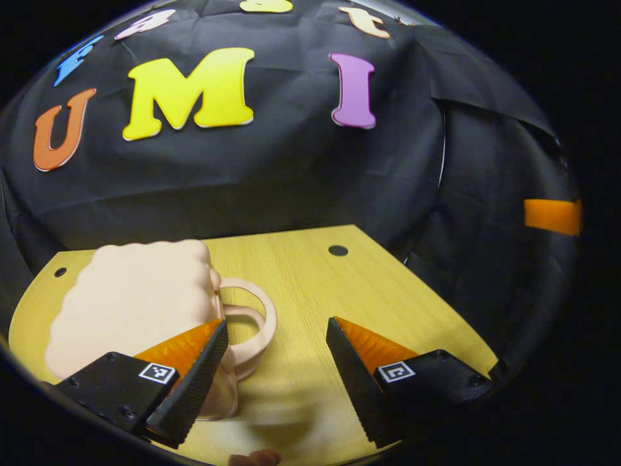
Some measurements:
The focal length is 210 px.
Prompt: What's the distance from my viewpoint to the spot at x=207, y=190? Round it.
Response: The spot at x=207, y=190 sits about 18 inches away.

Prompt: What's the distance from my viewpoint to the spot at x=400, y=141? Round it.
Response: The spot at x=400, y=141 sits about 23 inches away.

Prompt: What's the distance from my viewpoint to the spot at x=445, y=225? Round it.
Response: The spot at x=445, y=225 sits about 27 inches away.

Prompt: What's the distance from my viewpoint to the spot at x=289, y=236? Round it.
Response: The spot at x=289, y=236 sits about 23 inches away.

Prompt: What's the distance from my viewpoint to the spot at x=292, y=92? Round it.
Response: The spot at x=292, y=92 sits about 16 inches away.

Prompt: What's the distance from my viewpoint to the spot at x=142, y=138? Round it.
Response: The spot at x=142, y=138 sits about 12 inches away.

